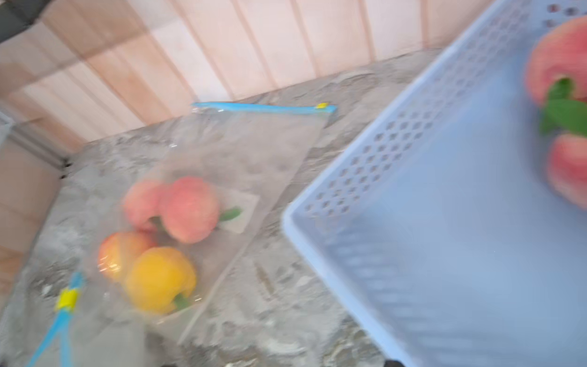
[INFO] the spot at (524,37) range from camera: 13.3 in
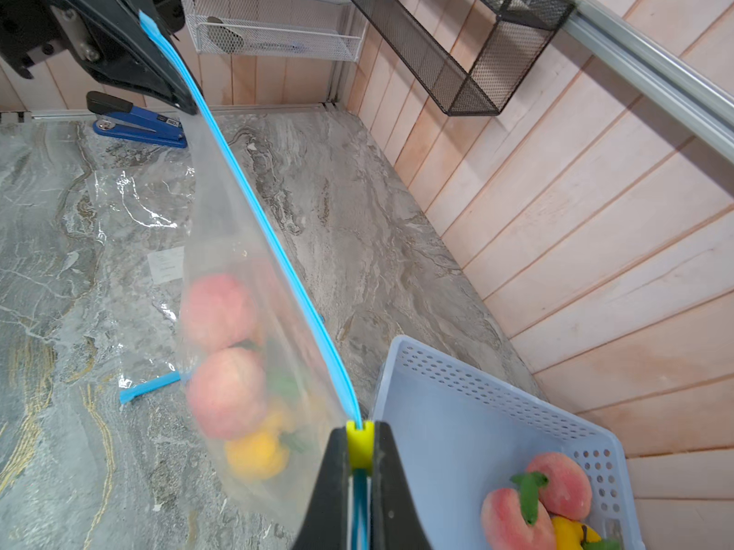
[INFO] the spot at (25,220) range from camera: 16.4 in
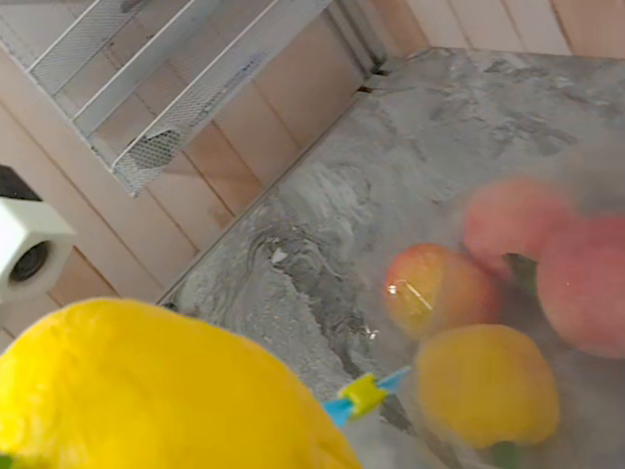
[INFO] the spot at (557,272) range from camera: 17.3 in
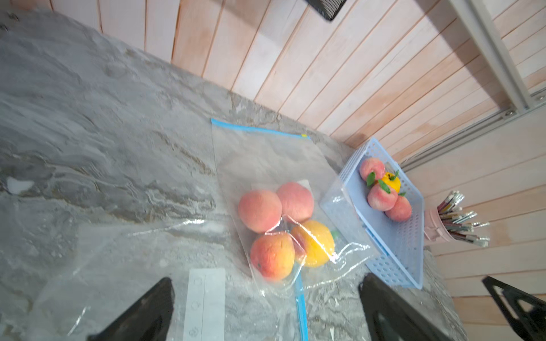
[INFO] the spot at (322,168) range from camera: 20.7 in
